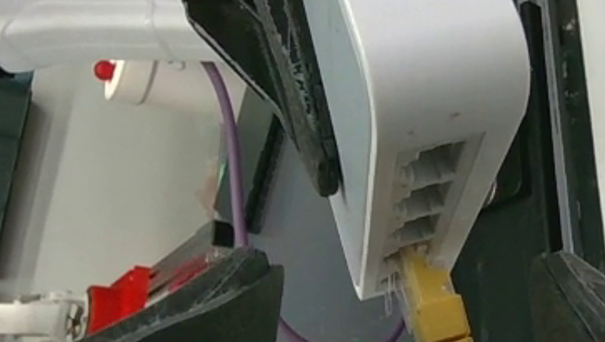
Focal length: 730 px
[INFO] 3D distance between the spot at (379, 100) and the spot at (92, 49): 0.387 meters
[INFO] depth gap the spot at (209, 39) vs the spot at (379, 100): 0.100 meters
[INFO] farther from viewpoint the spot at (474, 282) vs the spot at (294, 120): the spot at (474, 282)
[INFO] closer to camera (the spot at (590, 169) vs the spot at (454, 272)): the spot at (590, 169)
[INFO] depth of the spot at (92, 49): 0.452 meters
